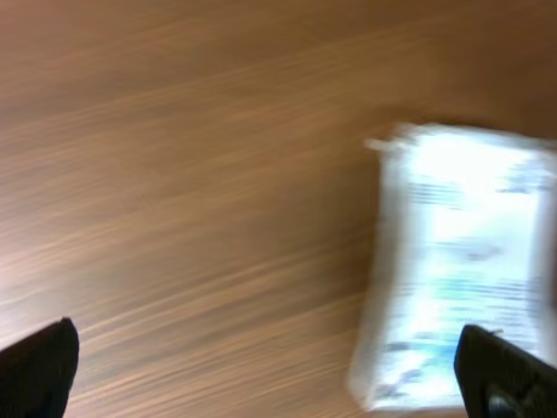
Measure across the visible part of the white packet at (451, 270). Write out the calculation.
Real size: about 9.0 cm
Endpoints: (373, 266), (554, 277)
Size in pixels = sqrt((554 - 373)^2 + (277 - 266)^2) = 181 px
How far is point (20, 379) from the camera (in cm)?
7.3
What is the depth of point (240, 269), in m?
0.184
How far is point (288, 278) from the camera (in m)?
0.185
